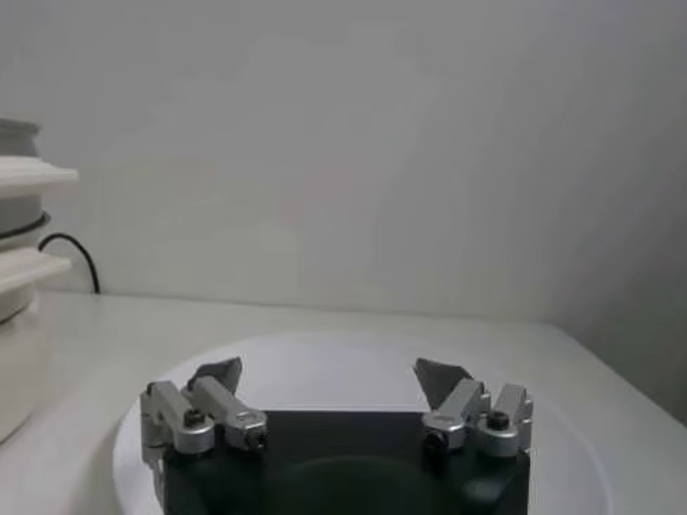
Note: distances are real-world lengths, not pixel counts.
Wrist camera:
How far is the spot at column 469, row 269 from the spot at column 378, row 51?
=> 30.8 centimeters
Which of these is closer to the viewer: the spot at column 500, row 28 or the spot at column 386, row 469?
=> The spot at column 386, row 469
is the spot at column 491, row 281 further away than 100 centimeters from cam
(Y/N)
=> N
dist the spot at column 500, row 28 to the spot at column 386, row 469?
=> 57.4 centimeters
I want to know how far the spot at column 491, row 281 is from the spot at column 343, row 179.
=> 24.8 centimeters
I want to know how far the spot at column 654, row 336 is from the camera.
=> 67.5 centimeters
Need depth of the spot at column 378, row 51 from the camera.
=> 56.6 centimeters
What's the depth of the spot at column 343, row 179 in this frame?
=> 60.3 centimeters
